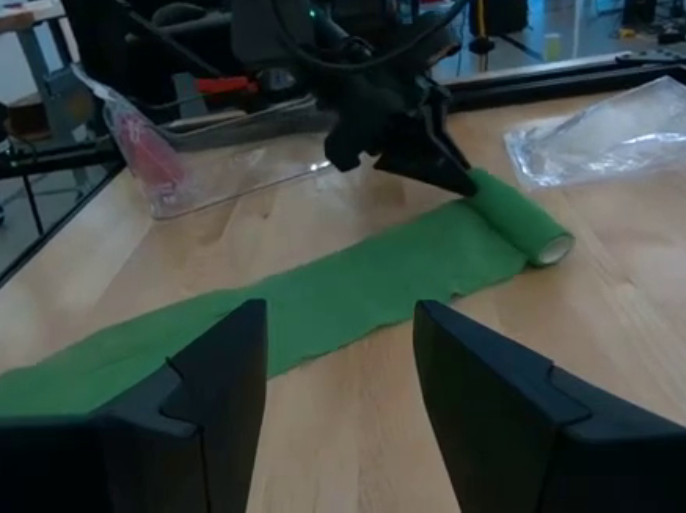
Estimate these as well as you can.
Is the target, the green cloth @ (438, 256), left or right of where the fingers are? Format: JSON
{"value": "right"}
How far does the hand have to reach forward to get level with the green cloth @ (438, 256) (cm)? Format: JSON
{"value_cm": 25.1}
